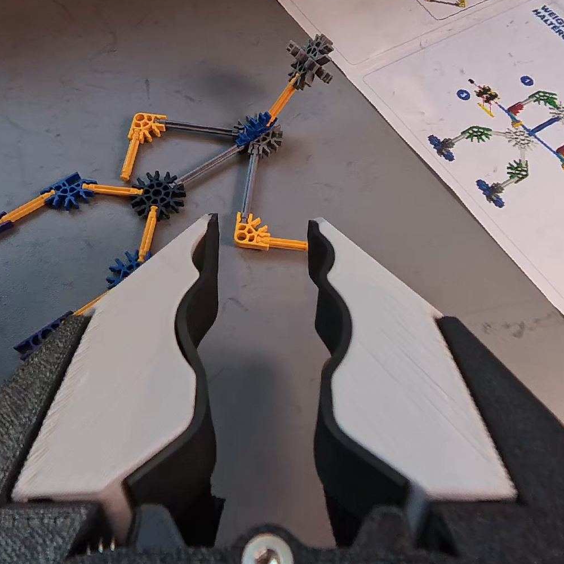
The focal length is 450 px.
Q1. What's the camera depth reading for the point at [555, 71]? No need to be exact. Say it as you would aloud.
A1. Twenty-four centimetres

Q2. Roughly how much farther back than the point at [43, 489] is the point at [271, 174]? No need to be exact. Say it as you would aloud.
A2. Fourteen centimetres

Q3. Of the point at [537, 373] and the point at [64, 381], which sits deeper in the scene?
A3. The point at [537, 373]

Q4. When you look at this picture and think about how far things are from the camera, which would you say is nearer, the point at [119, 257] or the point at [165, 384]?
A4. The point at [165, 384]

